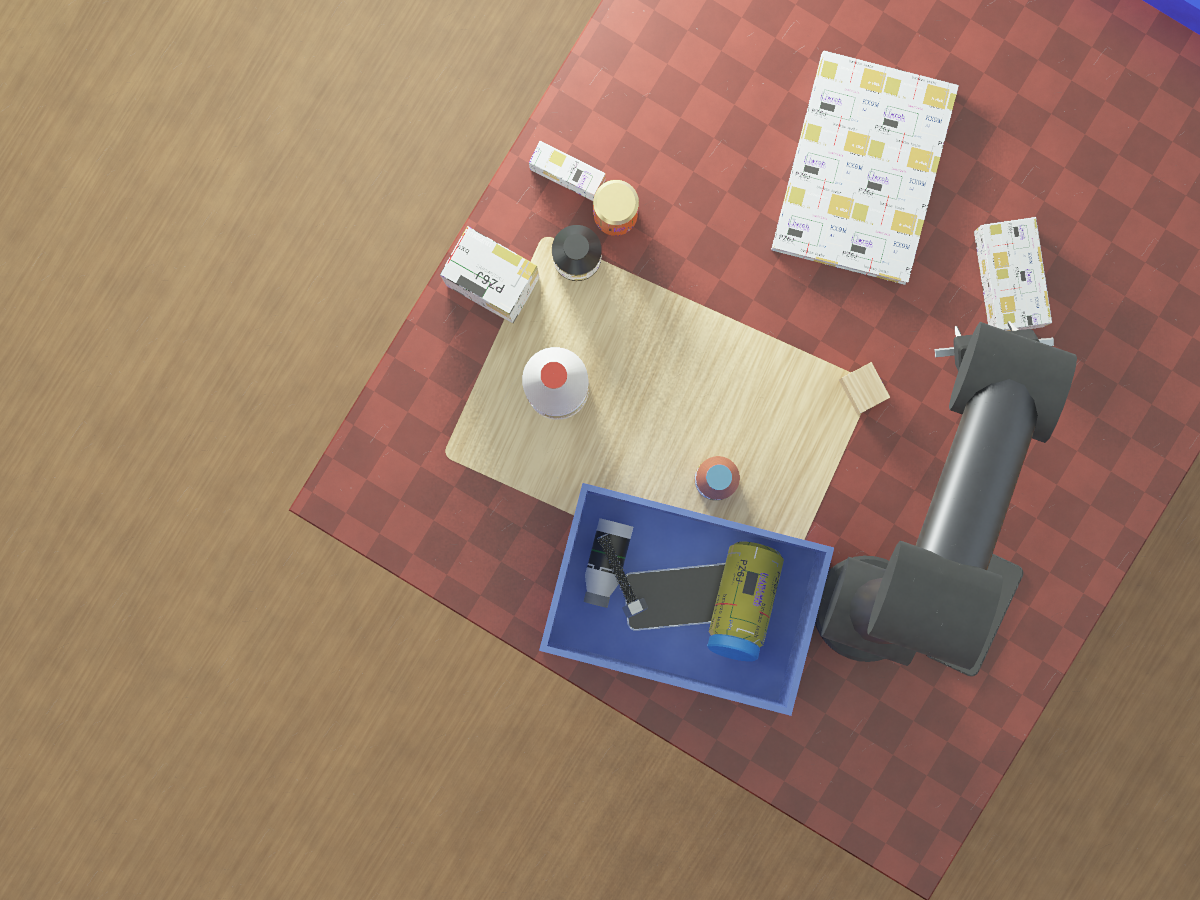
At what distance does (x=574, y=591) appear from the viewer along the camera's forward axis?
372.6 centimetres

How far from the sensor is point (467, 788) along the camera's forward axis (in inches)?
179.15

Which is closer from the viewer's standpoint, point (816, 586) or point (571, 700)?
point (816, 586)

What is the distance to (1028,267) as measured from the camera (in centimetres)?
366.7

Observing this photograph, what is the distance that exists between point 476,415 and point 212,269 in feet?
3.170

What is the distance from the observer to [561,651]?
3557 millimetres

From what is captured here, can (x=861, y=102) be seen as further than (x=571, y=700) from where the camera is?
No

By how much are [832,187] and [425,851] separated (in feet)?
4.418

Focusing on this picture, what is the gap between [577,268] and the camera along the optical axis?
364.1 centimetres

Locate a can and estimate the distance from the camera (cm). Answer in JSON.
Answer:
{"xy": [615, 207], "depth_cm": 361.0}

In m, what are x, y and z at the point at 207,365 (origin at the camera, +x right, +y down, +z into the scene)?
(-0.581, -0.125, 4.570)

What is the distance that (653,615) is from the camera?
3717 mm

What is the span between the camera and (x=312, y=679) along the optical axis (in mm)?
4555

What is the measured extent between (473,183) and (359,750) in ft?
2.807

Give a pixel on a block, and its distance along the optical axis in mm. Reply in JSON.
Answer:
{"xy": [864, 388], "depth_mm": 3690}

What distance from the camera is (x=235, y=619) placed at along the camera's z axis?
179.45 inches

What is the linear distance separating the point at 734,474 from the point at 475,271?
0.390m

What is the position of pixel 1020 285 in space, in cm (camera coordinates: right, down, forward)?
(50.0, -19.6, 366.7)
